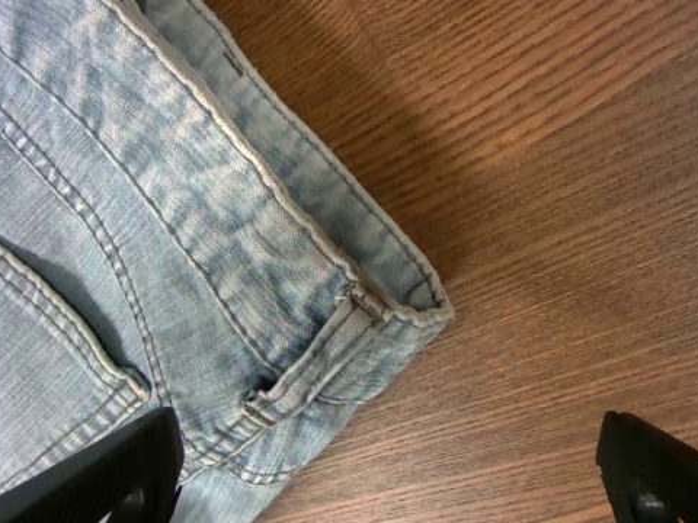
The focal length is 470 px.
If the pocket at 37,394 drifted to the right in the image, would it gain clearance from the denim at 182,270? No.
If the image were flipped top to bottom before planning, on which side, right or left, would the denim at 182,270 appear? Left.
